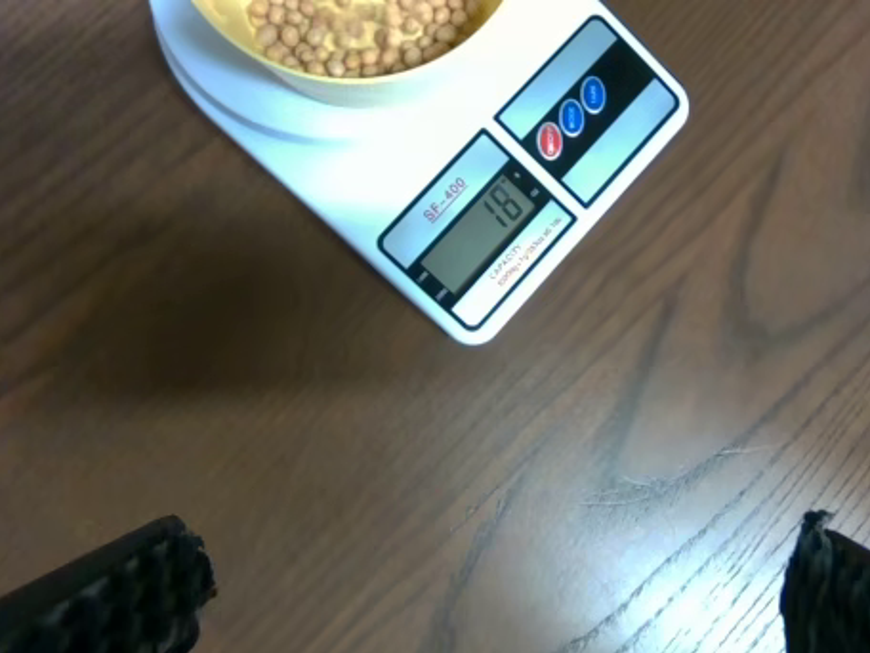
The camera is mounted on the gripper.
Q: So how far away from us is the display at pixel (460, 256) in this picture?
A: 25.9 cm
Q: So how far away from us is the bowl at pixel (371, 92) in this picture?
A: 22.3 cm
Q: So how far away from us is the scale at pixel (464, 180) in this picture?
A: 26.0 cm
